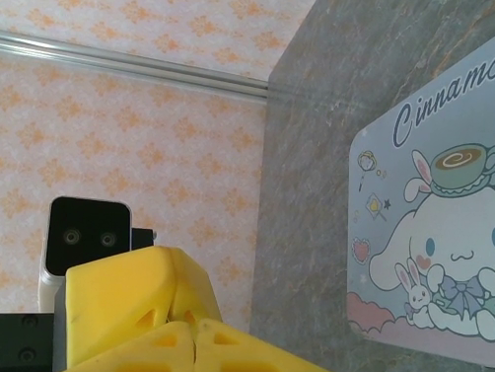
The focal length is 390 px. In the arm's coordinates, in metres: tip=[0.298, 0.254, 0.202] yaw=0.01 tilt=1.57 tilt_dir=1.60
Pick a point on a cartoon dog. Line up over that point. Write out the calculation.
Cartoon dog: pixel (440, 237)
Spot straight below the gripper: right of the image
Offset right in the image ≈ 0.001 m
Offset up in the image ≈ 0.076 m
Image right, in the arm's axes = (cos(yaw), sin(yaw)) = (cos(0.01), sin(0.01)) = (1.000, 0.010)
Image up, in the arm's axes = (-sin(yaw), cos(yaw)) = (-0.010, 1.000)
Move = offset right × image right + offset up × image up = 0.001 × (1.000, 0.010) + 0.076 × (-0.010, 1.000) = (0.000, 0.076) m
Goal = tip + move = (0.298, 0.254) + (0.000, 0.076) = (0.298, 0.330) m
Distance to move = √(0.000² + 0.076²) = 0.076 m
Lined up before the move (within 0.02 m)? 0.076 ≥ 0.02, so no
